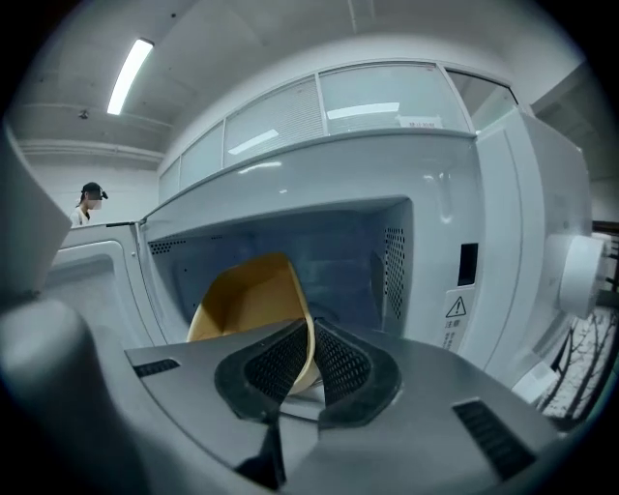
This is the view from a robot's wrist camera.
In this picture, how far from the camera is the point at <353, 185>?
6.3 cm
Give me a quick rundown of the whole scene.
A gripper with black textured fingertips is holding a yellow container at the opening of a white microwave with its door open. The setting is a white-walled indoor space with glass panels behind the microwave and a lit tube light on the ceiling. A person in a dark cap is in the background on the left.
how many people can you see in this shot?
There is one person visible.
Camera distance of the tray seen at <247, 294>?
18.3 cm
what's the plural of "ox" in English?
oxen
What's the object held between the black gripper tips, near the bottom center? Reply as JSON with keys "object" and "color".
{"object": "open container", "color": "yellow"}
